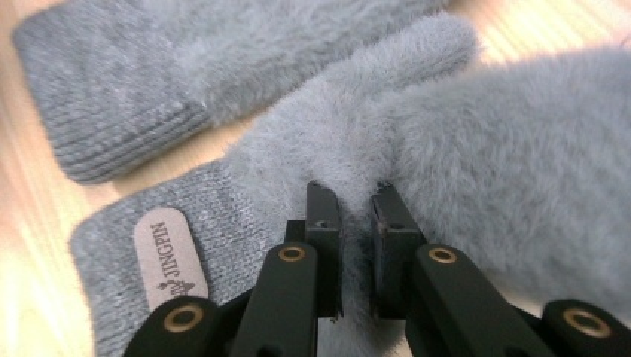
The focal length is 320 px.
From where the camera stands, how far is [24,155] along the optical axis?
15.8 centimetres

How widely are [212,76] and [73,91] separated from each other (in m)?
0.054

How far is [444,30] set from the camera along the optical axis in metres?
0.117

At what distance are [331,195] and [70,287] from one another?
127 millimetres

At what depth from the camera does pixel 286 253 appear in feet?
0.226

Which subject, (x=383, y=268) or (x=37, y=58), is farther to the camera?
(x=37, y=58)

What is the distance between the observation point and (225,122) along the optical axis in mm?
138

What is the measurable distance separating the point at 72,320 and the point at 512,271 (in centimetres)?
16.4

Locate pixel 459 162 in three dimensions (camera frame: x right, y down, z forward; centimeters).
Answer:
(3.7, -0.4, 8.4)

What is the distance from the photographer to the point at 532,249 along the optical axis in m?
0.085

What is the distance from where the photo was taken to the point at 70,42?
0.134m

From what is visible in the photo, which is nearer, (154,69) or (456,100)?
(456,100)

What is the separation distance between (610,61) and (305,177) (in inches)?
3.40

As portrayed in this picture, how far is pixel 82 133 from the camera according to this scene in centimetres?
12.3

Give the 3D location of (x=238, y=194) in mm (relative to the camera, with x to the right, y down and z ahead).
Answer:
(-23, 5, 96)

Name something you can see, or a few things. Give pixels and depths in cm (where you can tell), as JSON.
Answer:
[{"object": "cuff label", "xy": [167, 258]}, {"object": "fluffy fabric", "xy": [460, 149], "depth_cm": 8.5}]

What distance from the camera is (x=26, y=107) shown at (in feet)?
0.545

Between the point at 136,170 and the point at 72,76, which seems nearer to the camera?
the point at 72,76
